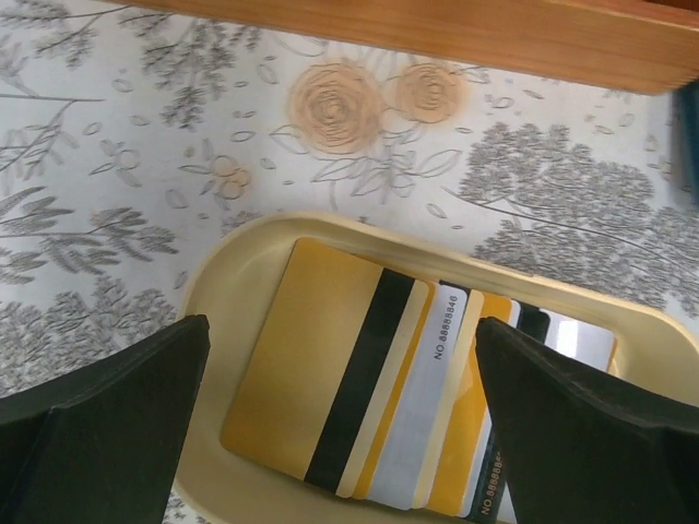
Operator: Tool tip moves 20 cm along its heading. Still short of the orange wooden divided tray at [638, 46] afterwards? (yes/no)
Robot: No
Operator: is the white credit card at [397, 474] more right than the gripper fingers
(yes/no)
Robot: Yes
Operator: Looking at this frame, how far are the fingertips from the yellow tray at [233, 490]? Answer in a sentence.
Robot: The yellow tray at [233, 490] is located 7.7 cm from the end effector's fingertips.
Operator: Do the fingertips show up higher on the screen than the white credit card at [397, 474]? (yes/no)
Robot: Yes.
